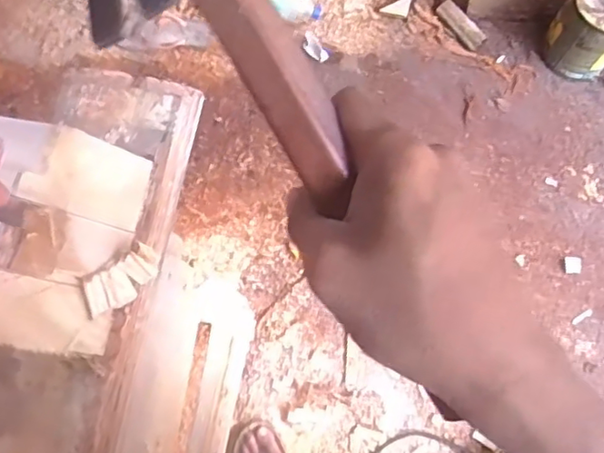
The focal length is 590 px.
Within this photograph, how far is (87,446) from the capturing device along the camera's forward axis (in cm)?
48.7

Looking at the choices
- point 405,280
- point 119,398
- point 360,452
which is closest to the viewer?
point 405,280

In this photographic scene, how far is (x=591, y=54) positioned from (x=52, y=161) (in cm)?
125.7

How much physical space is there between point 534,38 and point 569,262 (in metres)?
0.561

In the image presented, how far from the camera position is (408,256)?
0.685 feet

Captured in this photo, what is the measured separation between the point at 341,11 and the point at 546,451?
1434 mm

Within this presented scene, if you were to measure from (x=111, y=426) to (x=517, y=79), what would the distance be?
1.235 metres

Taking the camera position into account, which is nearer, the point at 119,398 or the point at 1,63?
the point at 119,398

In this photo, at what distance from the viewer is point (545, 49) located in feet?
4.656

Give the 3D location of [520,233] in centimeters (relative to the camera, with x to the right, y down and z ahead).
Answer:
(50.7, 1.7, 134.9)

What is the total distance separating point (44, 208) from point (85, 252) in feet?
0.154

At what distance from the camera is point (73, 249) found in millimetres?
479

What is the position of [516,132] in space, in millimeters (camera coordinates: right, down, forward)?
(508, -224, 1374)

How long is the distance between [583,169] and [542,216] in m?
0.165

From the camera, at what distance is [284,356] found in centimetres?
129.0

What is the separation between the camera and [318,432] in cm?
124.0

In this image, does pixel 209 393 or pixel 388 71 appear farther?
pixel 388 71

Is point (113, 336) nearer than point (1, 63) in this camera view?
Yes

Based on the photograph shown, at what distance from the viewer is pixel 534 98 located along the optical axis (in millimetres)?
1391

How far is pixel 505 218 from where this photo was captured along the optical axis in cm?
133.8

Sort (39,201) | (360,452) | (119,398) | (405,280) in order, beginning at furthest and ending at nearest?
(360,452)
(119,398)
(39,201)
(405,280)

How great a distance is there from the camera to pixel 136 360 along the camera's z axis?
531 mm

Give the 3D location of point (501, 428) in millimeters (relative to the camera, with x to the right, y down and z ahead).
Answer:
(73, 74, 214)
